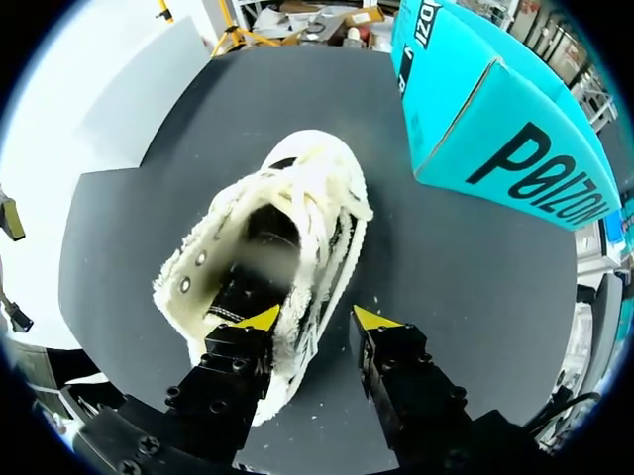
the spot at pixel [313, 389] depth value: 6 inches
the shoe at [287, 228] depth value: 5 inches
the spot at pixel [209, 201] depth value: 8 inches
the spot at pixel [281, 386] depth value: 4 inches
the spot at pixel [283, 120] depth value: 9 inches
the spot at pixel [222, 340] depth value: 3 inches
